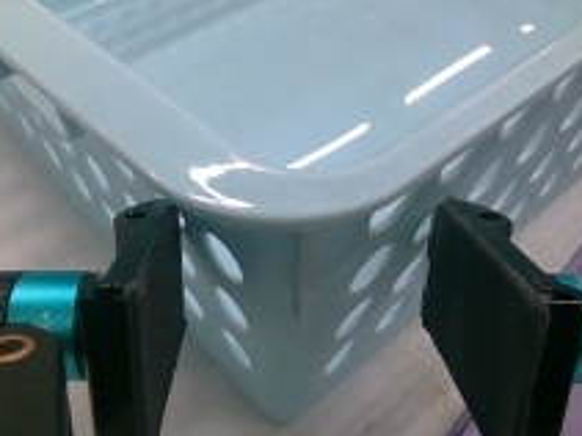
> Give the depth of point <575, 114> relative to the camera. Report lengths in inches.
Roughly 4.7 in
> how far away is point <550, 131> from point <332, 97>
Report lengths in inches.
Roughly 4.0 in
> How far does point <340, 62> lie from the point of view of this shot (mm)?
Roughly 218 mm
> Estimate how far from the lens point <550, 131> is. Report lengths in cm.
Roughly 11.2 cm
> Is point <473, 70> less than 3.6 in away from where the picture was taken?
No
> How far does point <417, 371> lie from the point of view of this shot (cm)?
Roughly 14.2 cm
